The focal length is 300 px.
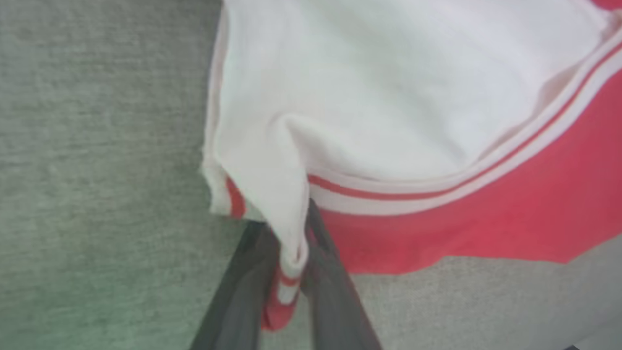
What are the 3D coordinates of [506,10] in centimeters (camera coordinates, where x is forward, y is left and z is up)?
(9.3, -5.9, 5.0)

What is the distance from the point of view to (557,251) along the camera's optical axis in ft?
0.480

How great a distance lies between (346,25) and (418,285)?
9.7cm

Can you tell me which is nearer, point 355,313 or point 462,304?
point 355,313

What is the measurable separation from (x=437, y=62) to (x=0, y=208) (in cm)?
11.6

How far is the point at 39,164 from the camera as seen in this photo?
0.065 meters

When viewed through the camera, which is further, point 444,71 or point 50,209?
point 444,71

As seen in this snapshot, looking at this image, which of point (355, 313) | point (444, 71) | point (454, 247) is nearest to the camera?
point (355, 313)

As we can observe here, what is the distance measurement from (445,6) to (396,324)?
0.113 metres

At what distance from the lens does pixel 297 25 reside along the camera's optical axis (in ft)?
0.241

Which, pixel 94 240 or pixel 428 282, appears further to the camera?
pixel 428 282

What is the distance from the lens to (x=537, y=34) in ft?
0.327

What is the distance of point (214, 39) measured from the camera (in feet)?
0.236

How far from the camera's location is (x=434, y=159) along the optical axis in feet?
0.318

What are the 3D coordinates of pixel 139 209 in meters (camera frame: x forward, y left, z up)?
(0.075, 0.044, -0.009)

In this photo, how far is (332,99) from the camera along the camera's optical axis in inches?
3.20

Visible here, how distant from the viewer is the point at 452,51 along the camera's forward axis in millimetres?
89

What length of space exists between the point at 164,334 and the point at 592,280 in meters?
0.223

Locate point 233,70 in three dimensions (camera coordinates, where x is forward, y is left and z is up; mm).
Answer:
(72, 18, 25)

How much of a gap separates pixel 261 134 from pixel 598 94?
132 mm

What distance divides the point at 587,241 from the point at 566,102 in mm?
88

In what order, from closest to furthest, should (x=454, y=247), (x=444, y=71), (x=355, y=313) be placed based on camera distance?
1. (x=355, y=313)
2. (x=444, y=71)
3. (x=454, y=247)

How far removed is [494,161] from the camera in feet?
0.353
